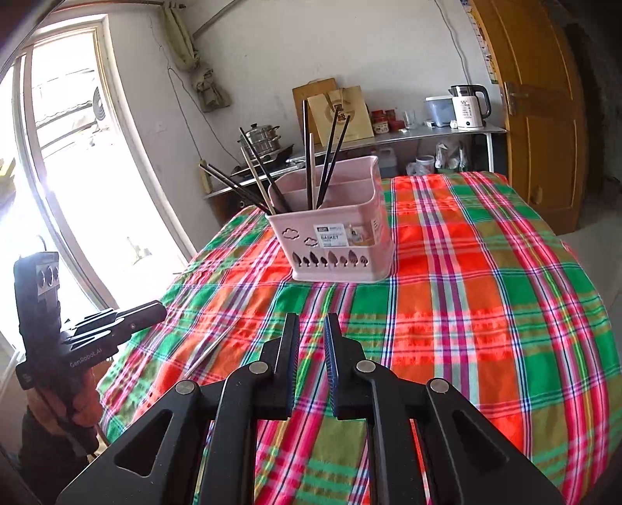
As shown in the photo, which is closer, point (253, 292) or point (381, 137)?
point (253, 292)

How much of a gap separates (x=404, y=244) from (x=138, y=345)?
48.9 centimetres

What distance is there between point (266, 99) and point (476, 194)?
5.206 feet

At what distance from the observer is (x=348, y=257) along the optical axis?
0.983ft

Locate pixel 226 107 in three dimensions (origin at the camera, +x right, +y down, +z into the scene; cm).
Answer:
(-63.9, -118.5, 148.9)

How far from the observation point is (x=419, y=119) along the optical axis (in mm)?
1221

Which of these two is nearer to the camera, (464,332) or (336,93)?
(464,332)

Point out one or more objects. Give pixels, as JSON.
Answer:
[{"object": "window", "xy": [78, 155]}]

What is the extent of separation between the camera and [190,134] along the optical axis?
1.304m

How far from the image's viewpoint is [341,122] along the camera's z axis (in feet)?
3.847

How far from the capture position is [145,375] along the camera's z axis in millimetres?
272

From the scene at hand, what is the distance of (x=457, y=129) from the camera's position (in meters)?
0.896

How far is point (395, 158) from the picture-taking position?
51.87 inches

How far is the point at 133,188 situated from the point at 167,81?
771 mm

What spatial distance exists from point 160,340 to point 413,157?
1.622 metres

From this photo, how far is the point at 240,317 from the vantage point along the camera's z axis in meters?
0.325

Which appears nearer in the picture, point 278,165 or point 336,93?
point 336,93

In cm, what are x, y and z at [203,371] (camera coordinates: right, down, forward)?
(-13.5, 14.0, 26.1)
